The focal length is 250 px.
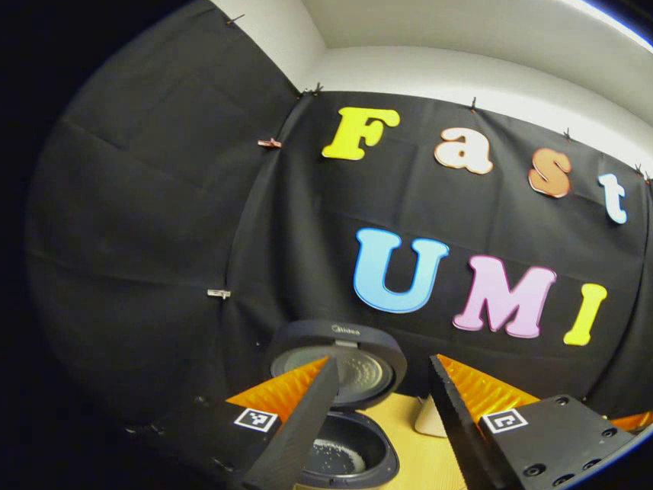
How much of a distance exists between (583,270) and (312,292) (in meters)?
1.079

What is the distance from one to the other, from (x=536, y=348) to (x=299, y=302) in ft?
3.104

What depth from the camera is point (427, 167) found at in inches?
35.07

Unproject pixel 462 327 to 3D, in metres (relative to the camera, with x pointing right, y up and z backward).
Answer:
(0.456, -0.334, -0.723)

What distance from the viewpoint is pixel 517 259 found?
0.674 metres

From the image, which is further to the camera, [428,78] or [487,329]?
[428,78]

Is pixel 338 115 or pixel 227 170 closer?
pixel 227 170

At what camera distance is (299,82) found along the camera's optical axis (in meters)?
1.260

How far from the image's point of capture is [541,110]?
27.61 inches

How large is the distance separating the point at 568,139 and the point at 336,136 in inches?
44.15

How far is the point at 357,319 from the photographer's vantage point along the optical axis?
2.913ft

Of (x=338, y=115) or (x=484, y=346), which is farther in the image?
(x=338, y=115)

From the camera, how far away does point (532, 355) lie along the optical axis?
0.579 meters

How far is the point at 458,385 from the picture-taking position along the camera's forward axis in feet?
0.298

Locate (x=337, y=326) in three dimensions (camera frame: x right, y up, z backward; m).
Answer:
(0.011, -0.126, -0.322)

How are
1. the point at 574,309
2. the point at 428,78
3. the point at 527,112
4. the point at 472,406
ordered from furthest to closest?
the point at 428,78
the point at 527,112
the point at 574,309
the point at 472,406

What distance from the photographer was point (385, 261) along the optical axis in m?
0.885

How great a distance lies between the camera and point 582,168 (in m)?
0.558

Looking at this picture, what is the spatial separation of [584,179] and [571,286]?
53.1 cm

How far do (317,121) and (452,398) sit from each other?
1331 millimetres

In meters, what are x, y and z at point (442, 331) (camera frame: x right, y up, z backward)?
(0.391, -0.353, -0.751)

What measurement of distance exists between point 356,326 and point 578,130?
4.690 feet

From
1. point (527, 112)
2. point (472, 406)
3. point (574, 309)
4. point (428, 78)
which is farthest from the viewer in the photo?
point (428, 78)
